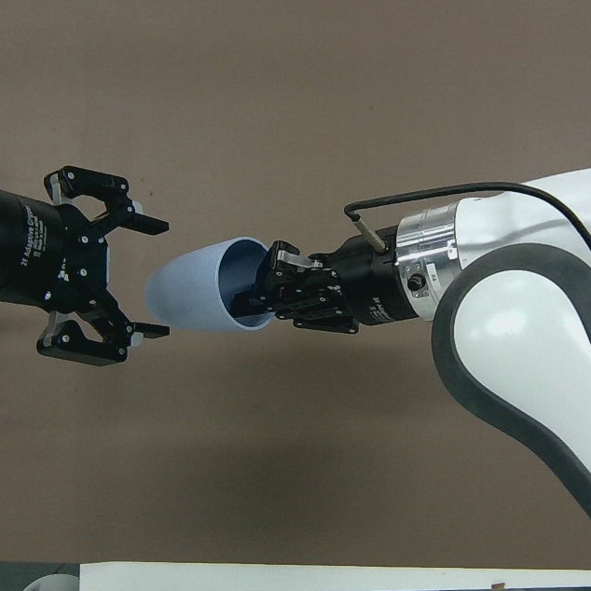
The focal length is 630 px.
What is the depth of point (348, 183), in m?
0.86
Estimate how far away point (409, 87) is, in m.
0.88
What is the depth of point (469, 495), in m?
0.83
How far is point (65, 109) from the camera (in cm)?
86.8
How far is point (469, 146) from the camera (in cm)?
87.2
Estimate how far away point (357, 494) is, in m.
0.82
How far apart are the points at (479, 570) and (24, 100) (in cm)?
87.3
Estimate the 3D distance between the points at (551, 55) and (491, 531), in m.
0.65
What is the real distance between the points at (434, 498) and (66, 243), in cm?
58.1
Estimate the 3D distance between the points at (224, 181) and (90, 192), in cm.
36.4
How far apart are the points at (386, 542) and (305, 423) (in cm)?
18.3
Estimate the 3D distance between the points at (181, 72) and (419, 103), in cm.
33.3
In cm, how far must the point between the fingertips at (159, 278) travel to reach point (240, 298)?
7.2
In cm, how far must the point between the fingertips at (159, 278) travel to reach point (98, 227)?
8.1
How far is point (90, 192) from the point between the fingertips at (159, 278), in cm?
9.2
